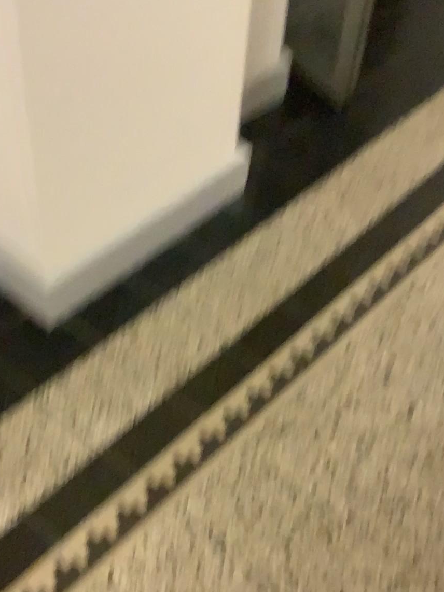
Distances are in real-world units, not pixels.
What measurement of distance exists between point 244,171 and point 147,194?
342mm

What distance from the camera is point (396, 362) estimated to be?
73.6 inches

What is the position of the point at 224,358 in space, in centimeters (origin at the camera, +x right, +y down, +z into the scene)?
(1, 15, 192)

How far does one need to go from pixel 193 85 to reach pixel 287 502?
95 cm

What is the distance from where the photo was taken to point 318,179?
85.2 inches

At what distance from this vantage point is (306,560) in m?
1.51

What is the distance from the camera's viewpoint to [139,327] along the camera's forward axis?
194cm

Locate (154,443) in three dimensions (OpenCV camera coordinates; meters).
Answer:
(-0.14, 0.32, 1.74)

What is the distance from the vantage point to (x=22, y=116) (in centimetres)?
153

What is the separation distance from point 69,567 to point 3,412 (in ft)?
1.36

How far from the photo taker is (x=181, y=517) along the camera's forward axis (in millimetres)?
1581

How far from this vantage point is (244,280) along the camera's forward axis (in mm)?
2147

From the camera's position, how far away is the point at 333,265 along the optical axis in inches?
79.9

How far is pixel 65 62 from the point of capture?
61.4 inches

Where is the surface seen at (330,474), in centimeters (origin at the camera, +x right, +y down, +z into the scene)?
(22, 36, 165)
